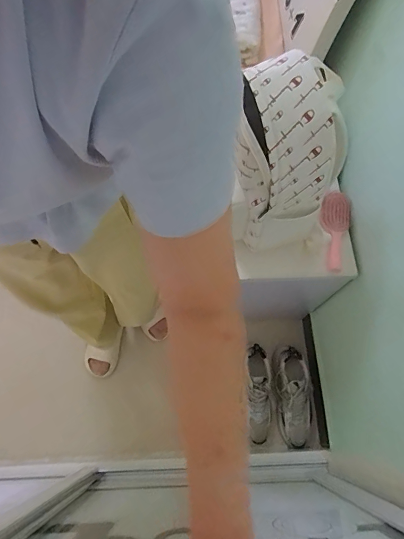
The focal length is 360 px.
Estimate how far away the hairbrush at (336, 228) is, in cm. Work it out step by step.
Edge pixels: (337, 191), (329, 271)
True size across the view ≈ 20.3 cm
Size in pixels = √((337 - 329)² + (271 - 191)²) = 80 px
Distance = focal length · true size / size in pixels = 360 · 20.3 / 80 = 91.3 cm
